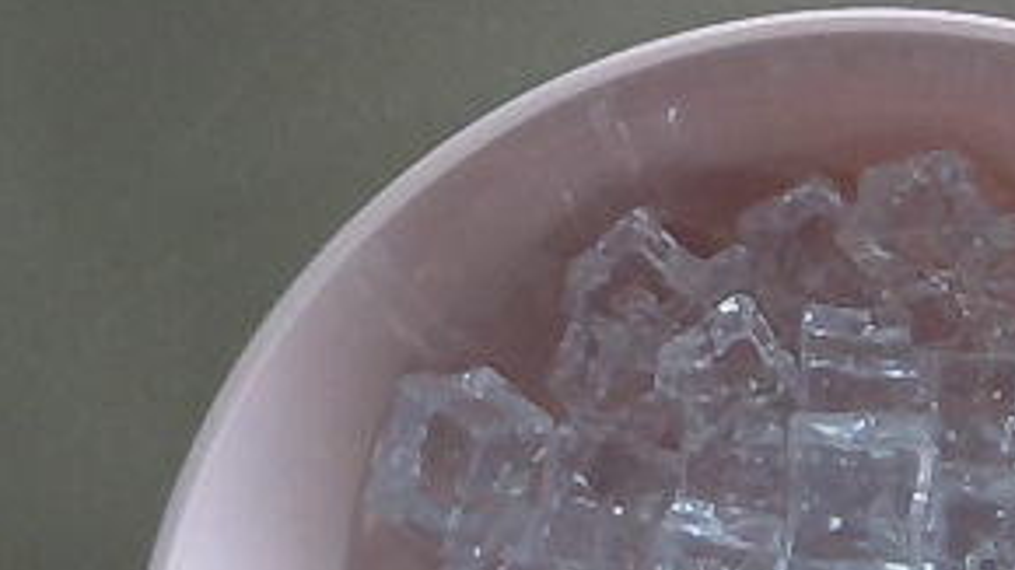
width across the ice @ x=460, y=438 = 2.7 cm.
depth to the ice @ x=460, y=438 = 27.5 cm.
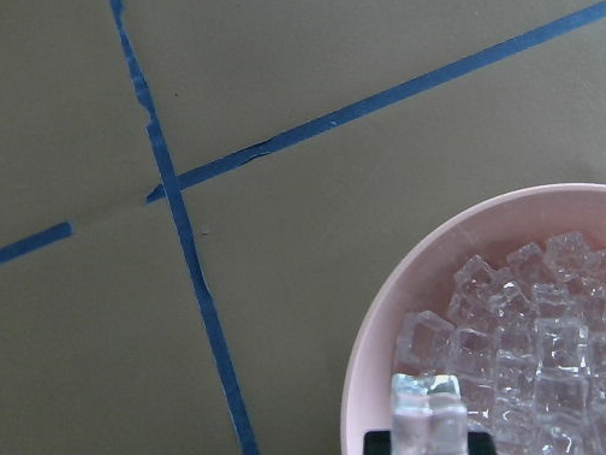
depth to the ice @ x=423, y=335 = 29.0 cm.
